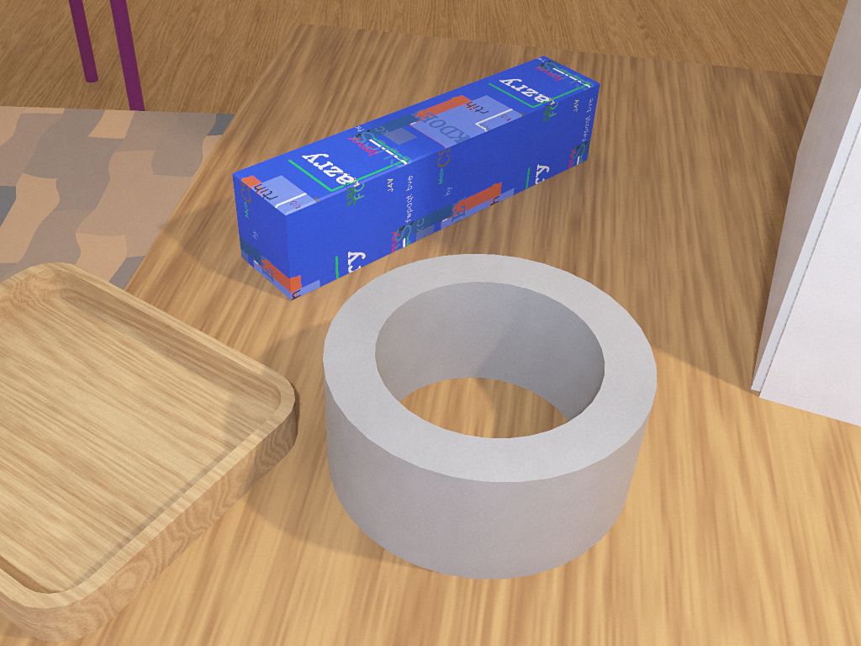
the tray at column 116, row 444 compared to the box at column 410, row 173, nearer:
the tray
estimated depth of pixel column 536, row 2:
2.551 meters
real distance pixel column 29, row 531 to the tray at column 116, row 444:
0.042 meters
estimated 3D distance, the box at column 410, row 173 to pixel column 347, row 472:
0.157 meters
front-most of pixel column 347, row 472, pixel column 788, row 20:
pixel column 347, row 472
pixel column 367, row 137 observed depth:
0.423 meters
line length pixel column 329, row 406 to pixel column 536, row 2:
2.437 meters
